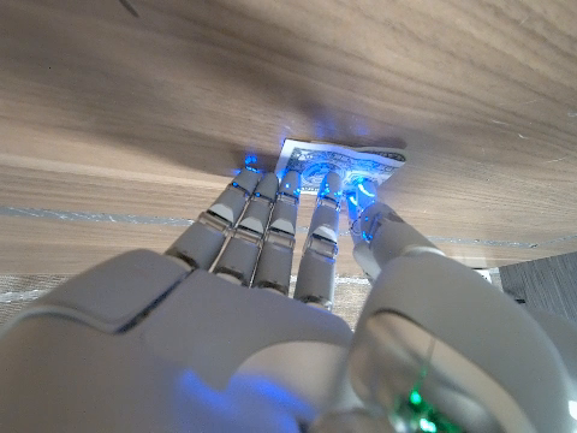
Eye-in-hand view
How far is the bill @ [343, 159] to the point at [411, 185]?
The distance is about 8.6 centimeters.
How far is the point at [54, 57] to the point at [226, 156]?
The distance is about 8.4 centimeters.
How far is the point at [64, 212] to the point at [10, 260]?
The distance is about 20.2 centimeters.
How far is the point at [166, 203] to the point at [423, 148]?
The distance is about 19.6 centimeters.
